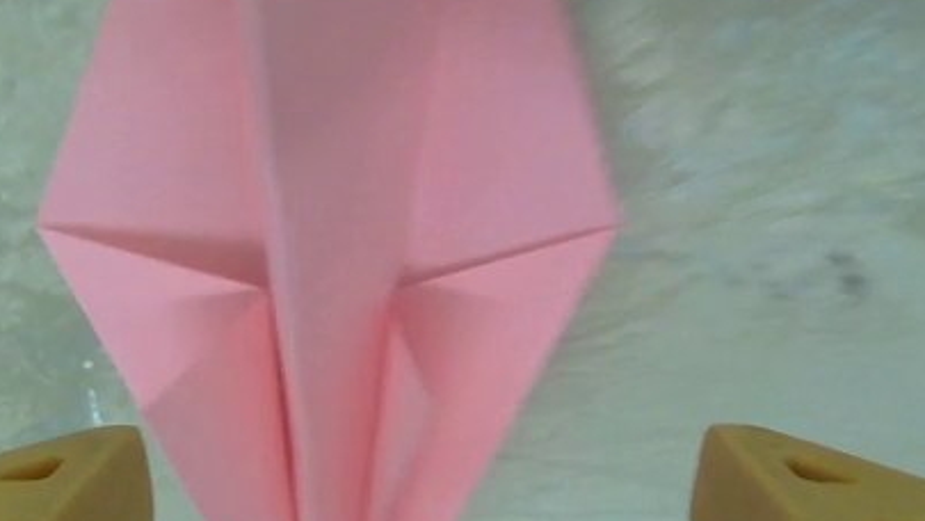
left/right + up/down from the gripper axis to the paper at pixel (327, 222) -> 2.1 centimetres left, then 3.0 centimetres down.
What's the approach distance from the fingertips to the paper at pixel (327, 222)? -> 9.7 centimetres.
